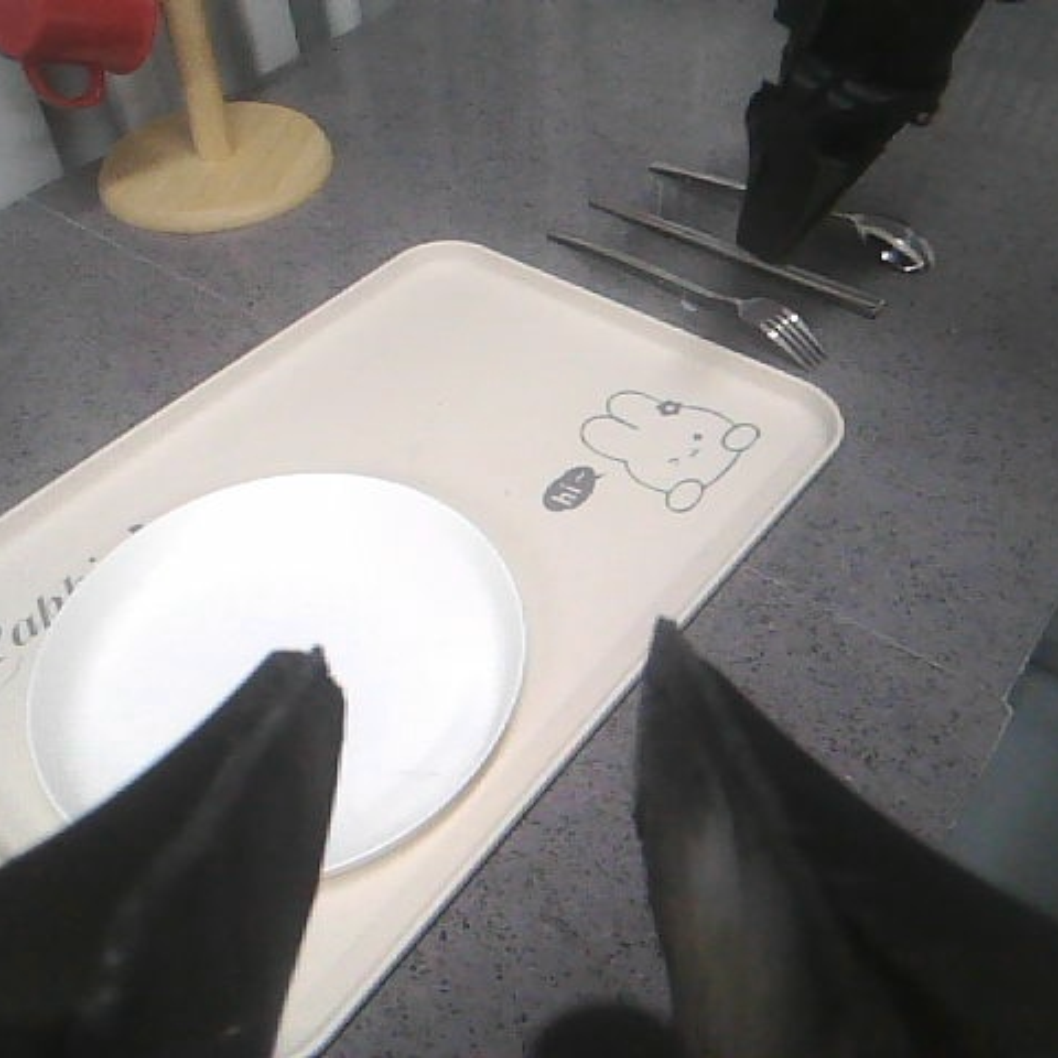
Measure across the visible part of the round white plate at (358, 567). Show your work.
Actual size: about 17.9 cm
Opposite edges: (60, 614), (511, 707)
Size in pixels = sqrt((511 - 60)^2 + (707 - 614)^2) = 460 px
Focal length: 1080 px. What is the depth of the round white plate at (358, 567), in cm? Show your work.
Depth = focal length * actual size / size in pixels = 1080 * 17.9 / 460 = 42.0 cm
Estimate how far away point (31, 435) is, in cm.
53.1
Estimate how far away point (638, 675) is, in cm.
41.0
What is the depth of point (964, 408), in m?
0.508
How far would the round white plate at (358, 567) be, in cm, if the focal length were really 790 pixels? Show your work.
Depth = focal length * actual size / size in pixels = 790 * 17.9 / 460 = 30.7 cm
